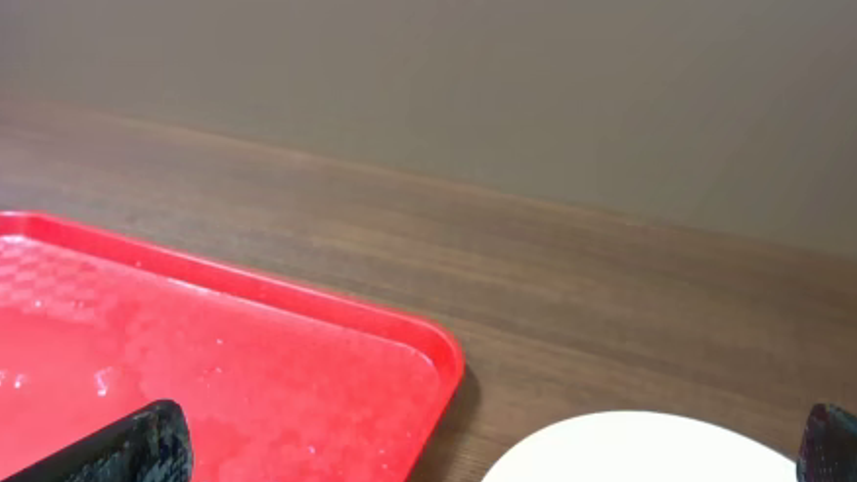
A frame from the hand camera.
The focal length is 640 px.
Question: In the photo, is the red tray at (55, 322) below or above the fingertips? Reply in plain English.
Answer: The red tray at (55, 322) appears above the fingertips in the photo.

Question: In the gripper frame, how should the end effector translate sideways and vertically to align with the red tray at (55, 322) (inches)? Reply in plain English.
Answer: Aligning the claw with the red tray at (55, 322) in the gripper's frame takes 10.8 inches left and 6.3 inches down.

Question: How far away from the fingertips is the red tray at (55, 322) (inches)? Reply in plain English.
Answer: Straight-line range from the fingertips to the red tray: 15.8 inches.

